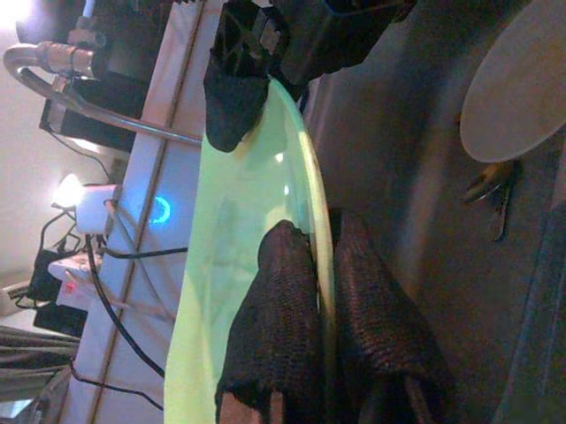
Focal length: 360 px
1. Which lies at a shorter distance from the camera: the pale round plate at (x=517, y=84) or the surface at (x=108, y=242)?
The pale round plate at (x=517, y=84).
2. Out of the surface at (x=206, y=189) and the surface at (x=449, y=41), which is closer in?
The surface at (x=206, y=189).
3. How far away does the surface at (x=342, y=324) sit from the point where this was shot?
6 cm.
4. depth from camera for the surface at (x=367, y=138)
50 cm.
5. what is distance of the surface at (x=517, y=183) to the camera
37 cm.
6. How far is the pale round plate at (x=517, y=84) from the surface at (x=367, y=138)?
19 cm.
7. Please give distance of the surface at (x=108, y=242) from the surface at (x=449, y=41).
53 cm.
